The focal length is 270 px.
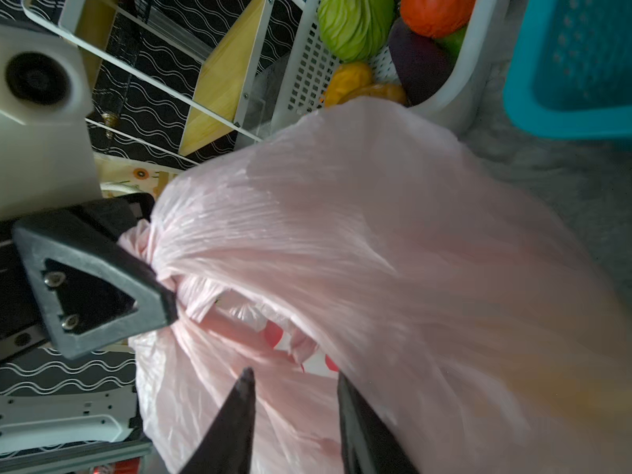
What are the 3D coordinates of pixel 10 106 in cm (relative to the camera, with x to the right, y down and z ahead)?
(-12.6, -5.0, 9.8)

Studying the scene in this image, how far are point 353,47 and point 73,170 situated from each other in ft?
1.11

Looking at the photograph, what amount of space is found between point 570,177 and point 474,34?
127mm

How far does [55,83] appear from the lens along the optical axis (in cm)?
10.9

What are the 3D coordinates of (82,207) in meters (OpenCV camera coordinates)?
(-0.124, -0.014, 0.131)

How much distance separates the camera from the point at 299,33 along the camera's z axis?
0.37 m

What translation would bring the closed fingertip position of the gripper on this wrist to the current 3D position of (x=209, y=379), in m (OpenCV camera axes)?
(-0.033, 0.003, 0.005)

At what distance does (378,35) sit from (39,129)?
362mm

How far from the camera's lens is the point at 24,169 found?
4.48 inches

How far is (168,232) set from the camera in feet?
0.32

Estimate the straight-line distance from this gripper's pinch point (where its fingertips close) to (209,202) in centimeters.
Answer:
6.9

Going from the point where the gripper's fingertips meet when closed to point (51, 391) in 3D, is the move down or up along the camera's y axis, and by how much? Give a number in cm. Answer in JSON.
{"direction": "down", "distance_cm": 28.9}

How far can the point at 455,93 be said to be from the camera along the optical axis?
0.18 metres

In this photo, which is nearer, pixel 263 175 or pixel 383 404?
pixel 383 404

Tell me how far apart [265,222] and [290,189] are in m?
0.02

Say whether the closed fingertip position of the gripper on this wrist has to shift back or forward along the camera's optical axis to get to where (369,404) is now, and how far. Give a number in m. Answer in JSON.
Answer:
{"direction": "back", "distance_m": 0.017}

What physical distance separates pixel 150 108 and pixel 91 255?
733mm

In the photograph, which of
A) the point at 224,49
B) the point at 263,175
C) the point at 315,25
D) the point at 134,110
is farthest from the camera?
the point at 134,110

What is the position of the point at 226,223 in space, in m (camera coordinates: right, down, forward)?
(-0.033, -0.005, 0.095)

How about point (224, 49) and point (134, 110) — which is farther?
point (134, 110)

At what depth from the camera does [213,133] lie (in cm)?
38.9

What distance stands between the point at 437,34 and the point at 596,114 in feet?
0.68

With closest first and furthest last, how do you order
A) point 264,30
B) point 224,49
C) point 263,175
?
point 263,175 < point 264,30 < point 224,49

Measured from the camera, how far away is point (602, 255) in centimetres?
19.7

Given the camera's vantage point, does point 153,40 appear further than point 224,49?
Yes

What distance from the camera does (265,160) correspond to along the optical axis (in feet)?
0.34

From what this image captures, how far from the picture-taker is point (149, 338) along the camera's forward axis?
10.7 cm
